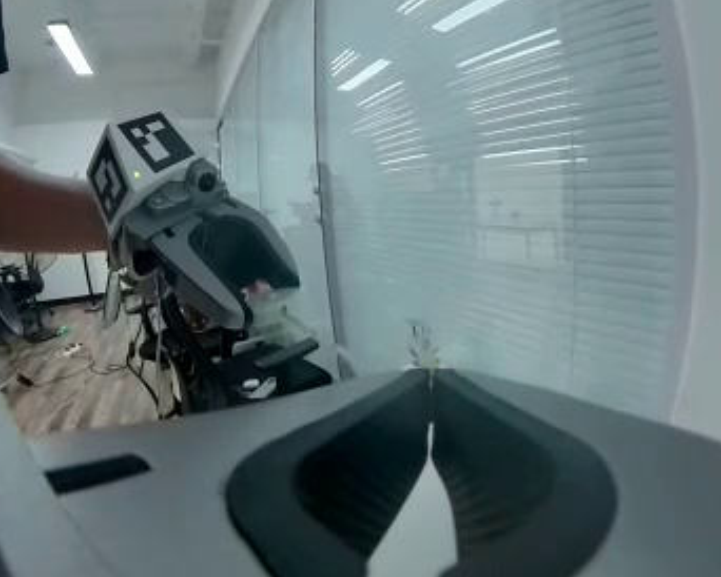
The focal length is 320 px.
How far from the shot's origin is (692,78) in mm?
181

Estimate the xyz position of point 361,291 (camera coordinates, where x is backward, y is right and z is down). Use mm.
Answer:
(-1047, 3, 11)

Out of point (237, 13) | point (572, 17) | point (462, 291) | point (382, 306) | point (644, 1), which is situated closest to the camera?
point (644, 1)

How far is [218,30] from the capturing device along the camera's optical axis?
339.6 cm

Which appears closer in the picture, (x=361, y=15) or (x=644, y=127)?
(x=644, y=127)

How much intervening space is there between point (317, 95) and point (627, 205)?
109.8 cm

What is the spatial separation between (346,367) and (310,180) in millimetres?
747

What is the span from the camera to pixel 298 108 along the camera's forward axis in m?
1.239

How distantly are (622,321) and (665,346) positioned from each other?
7.9 cm

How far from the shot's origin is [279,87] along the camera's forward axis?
146.4 cm

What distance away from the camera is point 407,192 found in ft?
2.386

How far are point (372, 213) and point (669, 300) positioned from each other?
733 mm

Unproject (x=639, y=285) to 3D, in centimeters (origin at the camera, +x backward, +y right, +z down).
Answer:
(-34.1, 38.0, 1.3)

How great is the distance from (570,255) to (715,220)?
0.733 feet

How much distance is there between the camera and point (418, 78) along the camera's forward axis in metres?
0.602

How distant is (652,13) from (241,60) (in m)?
3.135

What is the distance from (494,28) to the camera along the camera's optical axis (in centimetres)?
40.5

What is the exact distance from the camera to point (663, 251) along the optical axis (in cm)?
30.1

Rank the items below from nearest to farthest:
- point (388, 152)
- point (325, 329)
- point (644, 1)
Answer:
point (644, 1), point (388, 152), point (325, 329)

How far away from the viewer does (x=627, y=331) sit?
0.373 m

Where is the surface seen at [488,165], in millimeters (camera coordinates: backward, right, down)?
(-512, 226, -220)

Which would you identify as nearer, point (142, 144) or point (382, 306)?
point (142, 144)

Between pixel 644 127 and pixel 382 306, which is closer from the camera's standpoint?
pixel 644 127
